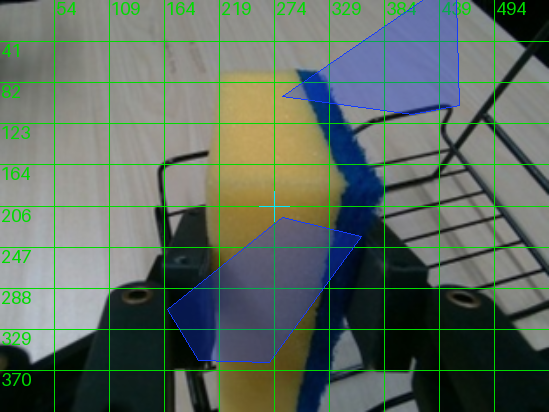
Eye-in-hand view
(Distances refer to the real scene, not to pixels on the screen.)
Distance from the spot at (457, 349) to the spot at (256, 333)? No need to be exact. 45 mm
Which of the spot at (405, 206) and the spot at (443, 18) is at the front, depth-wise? The spot at (405, 206)
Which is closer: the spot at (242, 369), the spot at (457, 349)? The spot at (457, 349)
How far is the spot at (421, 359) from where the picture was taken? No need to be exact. 73 mm
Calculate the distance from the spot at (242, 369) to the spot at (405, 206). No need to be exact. 206 mm
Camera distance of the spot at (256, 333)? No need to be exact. 90 mm
